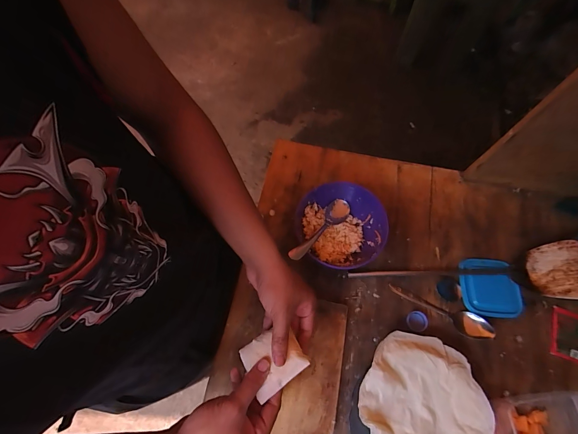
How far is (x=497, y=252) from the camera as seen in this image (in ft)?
1.73

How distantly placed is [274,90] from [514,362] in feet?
6.16

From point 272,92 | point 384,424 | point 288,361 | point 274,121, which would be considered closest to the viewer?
point 288,361

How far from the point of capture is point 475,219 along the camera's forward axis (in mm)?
561

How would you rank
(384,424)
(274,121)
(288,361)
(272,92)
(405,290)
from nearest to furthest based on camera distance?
(288,361)
(384,424)
(405,290)
(274,121)
(272,92)

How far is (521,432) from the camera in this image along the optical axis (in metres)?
0.42

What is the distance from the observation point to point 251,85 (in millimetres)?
1964

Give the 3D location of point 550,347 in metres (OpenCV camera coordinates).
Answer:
(0.421, 0.210, 0.470)

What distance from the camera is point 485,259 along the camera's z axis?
20.56 inches

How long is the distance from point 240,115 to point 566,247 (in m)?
1.51

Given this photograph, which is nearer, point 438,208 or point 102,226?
point 102,226

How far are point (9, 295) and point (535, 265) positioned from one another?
2.206 feet

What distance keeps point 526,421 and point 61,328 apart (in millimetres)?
600

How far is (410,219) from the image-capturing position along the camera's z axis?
0.56 meters

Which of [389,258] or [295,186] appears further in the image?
[295,186]

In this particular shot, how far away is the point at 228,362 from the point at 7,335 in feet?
1.17

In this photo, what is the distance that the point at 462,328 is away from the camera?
0.48 metres

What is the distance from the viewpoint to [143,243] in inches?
9.91

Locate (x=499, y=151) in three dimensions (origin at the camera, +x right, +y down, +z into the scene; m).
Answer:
(0.355, -0.111, 0.493)

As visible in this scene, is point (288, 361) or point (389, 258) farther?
point (389, 258)

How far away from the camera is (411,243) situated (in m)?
0.55

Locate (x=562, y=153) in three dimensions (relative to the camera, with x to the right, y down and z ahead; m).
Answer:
(0.428, -0.100, 0.459)

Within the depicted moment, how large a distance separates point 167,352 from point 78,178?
9.63 inches
